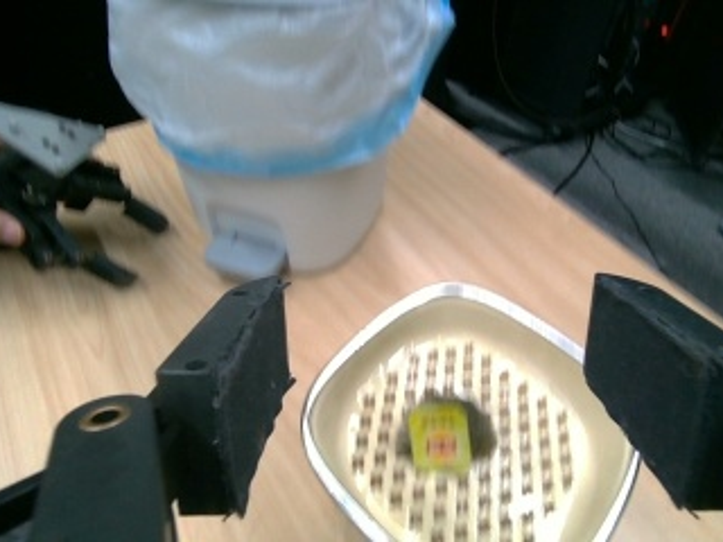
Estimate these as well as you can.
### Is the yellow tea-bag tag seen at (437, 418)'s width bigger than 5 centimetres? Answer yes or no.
no

